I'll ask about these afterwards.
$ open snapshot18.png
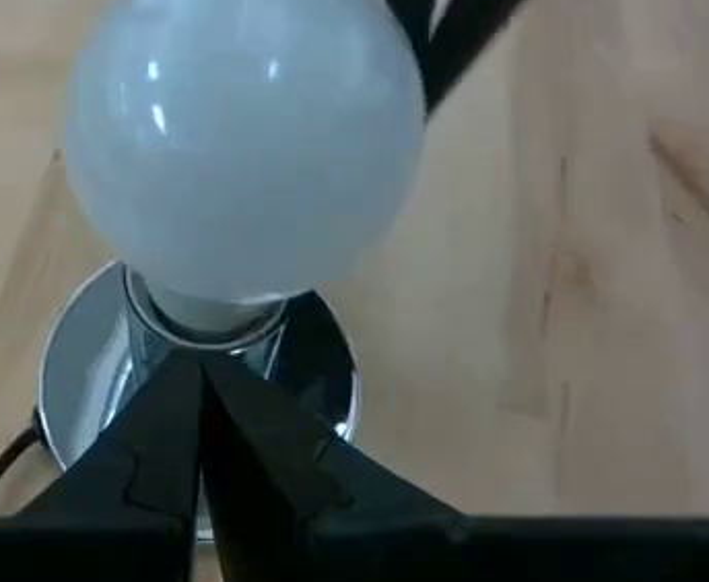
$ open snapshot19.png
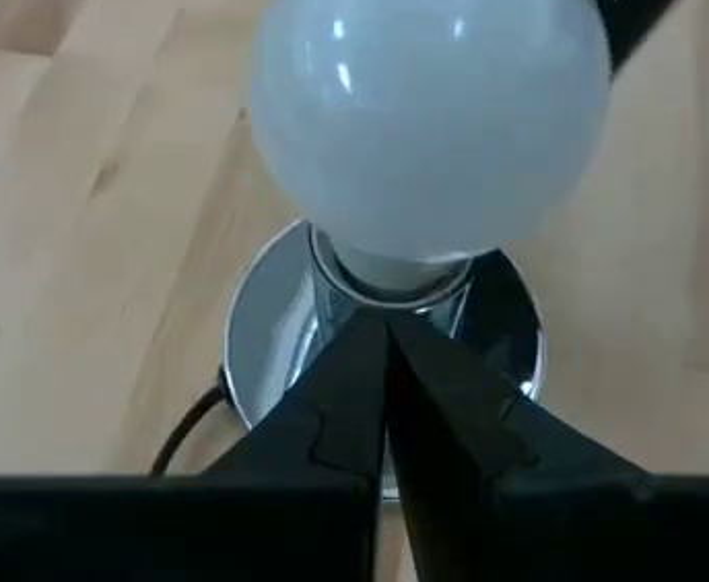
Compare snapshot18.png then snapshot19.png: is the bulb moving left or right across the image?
Right
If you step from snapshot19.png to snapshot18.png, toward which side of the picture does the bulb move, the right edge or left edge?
Left edge
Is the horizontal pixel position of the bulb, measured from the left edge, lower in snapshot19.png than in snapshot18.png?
No
